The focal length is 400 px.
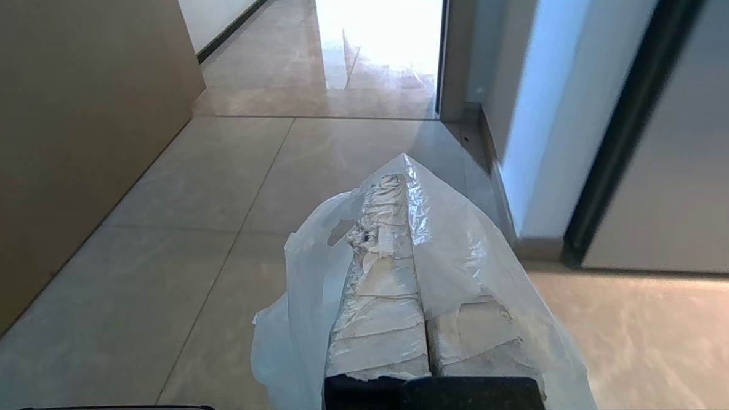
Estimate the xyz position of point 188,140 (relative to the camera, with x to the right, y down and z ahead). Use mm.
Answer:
(-631, -232, 1443)

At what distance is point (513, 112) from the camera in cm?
102.2

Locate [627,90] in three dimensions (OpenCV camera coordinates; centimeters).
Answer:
(45.4, -19.8, 67.6)

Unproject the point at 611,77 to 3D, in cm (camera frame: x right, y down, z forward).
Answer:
(42.2, -21.8, 66.9)

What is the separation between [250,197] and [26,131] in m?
0.523

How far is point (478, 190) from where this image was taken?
1.157m

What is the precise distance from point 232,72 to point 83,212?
3.470ft

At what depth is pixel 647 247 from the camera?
2.778ft

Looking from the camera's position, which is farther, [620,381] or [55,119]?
[55,119]

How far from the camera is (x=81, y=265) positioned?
3.301ft

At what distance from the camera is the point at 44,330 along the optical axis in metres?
0.867

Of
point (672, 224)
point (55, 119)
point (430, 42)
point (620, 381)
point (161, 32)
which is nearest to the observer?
point (620, 381)

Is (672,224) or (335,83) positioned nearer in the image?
(672,224)

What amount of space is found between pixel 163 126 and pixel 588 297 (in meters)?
1.383

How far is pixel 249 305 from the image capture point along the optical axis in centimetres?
89.2

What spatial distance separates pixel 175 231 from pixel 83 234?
0.755 feet

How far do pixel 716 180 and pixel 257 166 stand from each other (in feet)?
3.809

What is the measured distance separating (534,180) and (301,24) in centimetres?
201.9

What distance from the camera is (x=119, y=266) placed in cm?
99.7

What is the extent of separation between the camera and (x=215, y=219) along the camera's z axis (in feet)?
3.649

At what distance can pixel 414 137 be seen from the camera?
1388 mm

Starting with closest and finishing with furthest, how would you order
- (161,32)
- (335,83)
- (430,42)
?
(161,32) < (335,83) < (430,42)

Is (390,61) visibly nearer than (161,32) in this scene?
No
